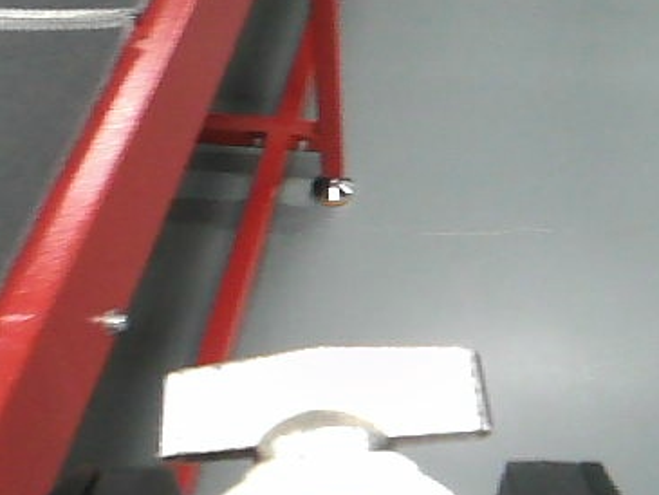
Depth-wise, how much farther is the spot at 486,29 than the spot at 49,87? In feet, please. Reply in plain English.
Looks like 4.3 ft.

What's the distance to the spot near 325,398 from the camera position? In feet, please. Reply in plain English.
About 0.7 ft from the camera.

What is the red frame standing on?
A grey floor

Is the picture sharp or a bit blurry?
A bit blurry

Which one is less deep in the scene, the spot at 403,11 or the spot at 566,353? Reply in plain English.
The spot at 566,353 is nearer.

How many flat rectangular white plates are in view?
There is one flat rectangular white plate.

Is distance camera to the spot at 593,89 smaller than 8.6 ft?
Yes.

